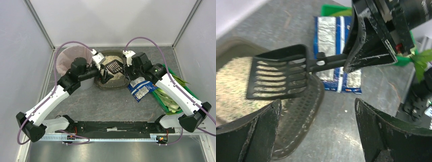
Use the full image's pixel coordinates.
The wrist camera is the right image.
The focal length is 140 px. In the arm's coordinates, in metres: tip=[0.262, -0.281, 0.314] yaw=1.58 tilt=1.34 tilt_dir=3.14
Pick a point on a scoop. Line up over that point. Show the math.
Scoop: pixel (280, 78)
Where the gripper would land: (313, 136)
Gap right in the picture ≈ -0.063 m
Gap up in the picture ≈ 0.073 m
Picture right, in the arm's axes = (cos(yaw), sin(yaw)) = (cos(1.58), sin(1.58)) = (-0.009, 1.000)
Picture up, in the arm's axes = (-sin(yaw), cos(yaw)) = (-1.000, -0.009)
Move = gap right · picture right + gap up · picture up = -0.063 · (-0.009, 1.000) + 0.073 · (-1.000, -0.009) = (-0.072, -0.064) m
Goal = tip + move = (0.262, -0.281) + (-0.072, -0.064) = (0.190, -0.345) m
Distance to move = √((-0.072)² + (-0.064)²) = 0.096 m
Lined up before moving (within 0.02 m)? 0.096 ≥ 0.02, so no
